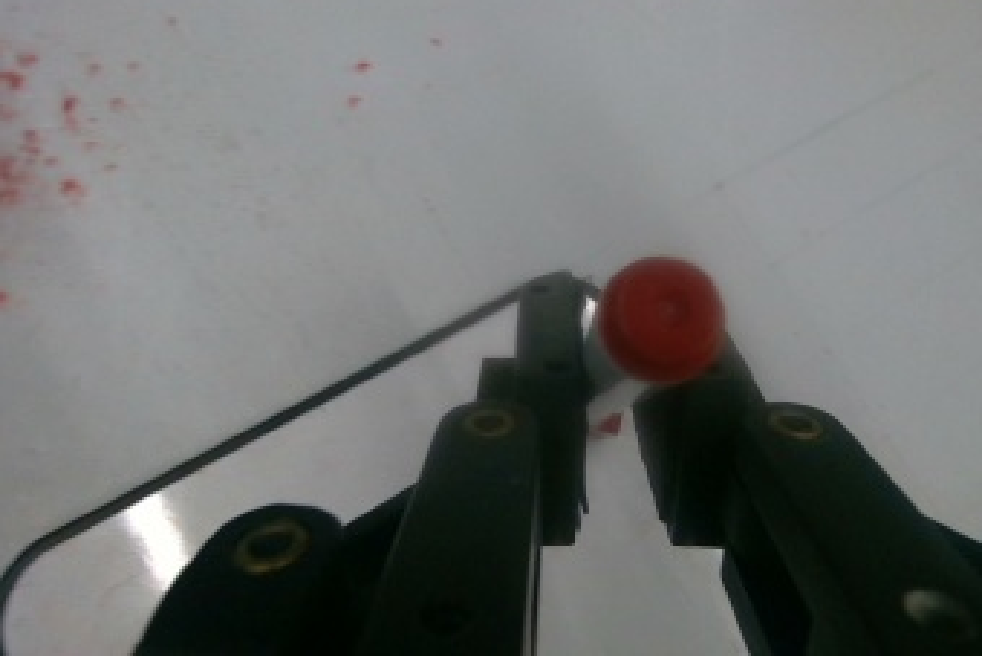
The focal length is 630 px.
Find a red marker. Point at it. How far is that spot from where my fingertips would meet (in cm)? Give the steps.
Where the fingertips would meet: pixel (603, 345), depth ≈ 11.2 cm
Red marker: pixel (659, 316), depth ≈ 7.1 cm
Forward = object depth - fingertip depth = 7.1 - 11.2 = -4.1 cm
Right of the fingertips ≈ 0.3 cm
Down from the fingertips ≈ -0.6 cm
Distance = sqrt(forward^2 + right^2 + down^2) = sqrt((-4.1)^2 + 0.3^2 + (-0.6)^2) = 4.2 cm
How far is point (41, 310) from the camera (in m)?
0.15
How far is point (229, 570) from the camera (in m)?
0.06
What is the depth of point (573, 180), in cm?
18.9
